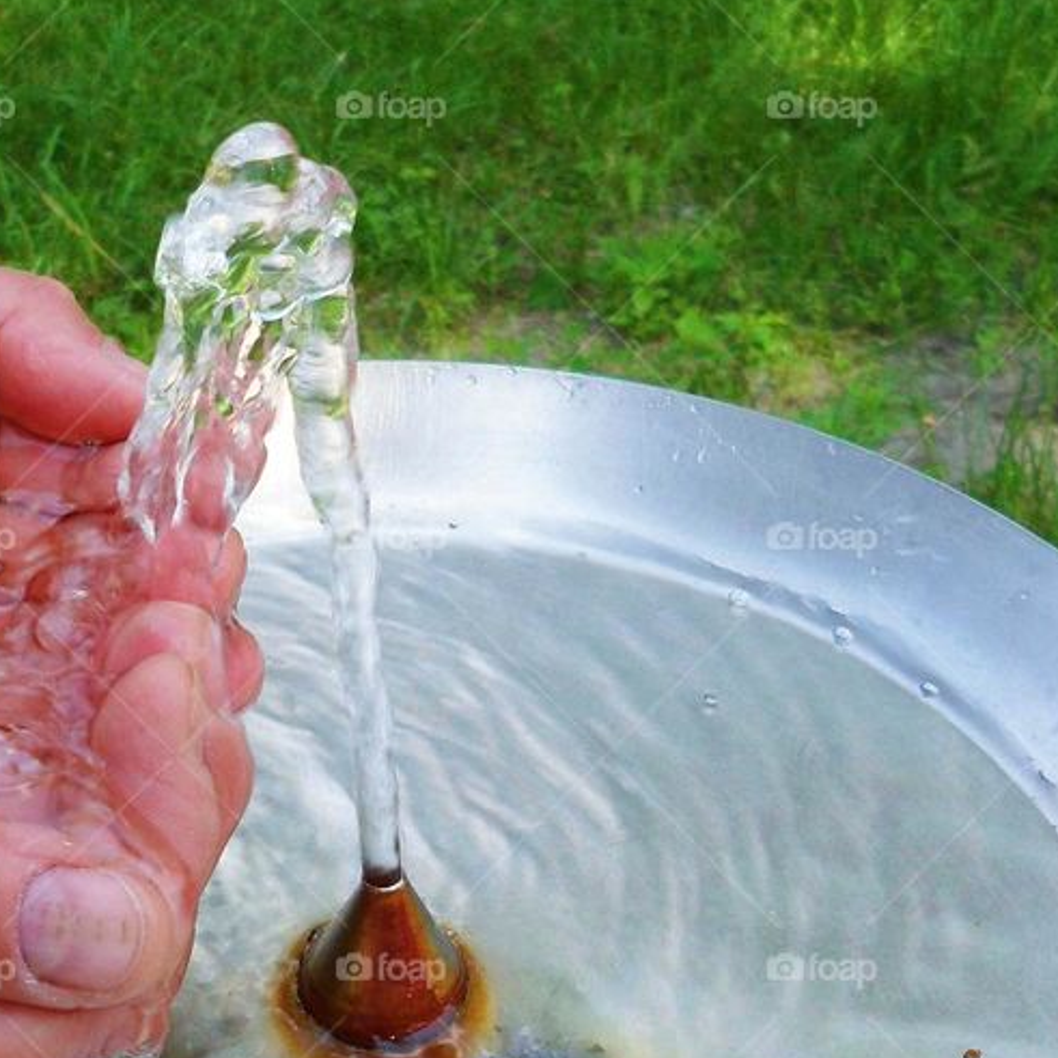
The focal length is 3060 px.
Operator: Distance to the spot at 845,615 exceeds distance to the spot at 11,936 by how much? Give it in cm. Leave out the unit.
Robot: 15.3
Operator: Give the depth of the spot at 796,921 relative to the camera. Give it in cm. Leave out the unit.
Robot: 62.8
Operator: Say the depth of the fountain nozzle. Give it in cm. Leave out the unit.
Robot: 60.4
